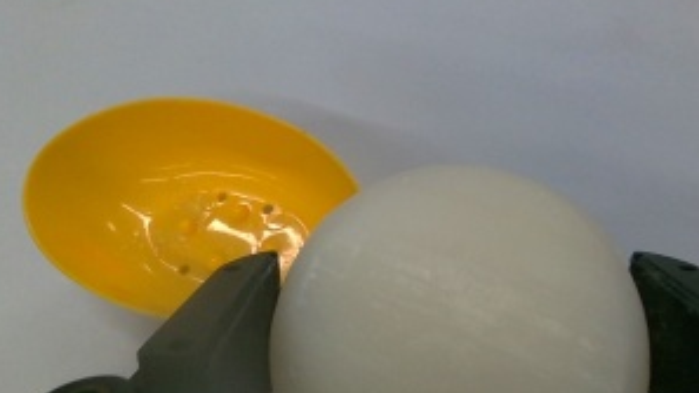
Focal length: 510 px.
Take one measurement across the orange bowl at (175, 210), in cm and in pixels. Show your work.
True size ≈ 9.9 cm
Edge pixels: (40, 248), (317, 143)
Apparent size = √((317 - 40)² + (248 - 143)²) = 296 px
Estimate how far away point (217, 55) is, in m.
0.259
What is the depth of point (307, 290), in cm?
8.4
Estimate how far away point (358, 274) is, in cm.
8.2
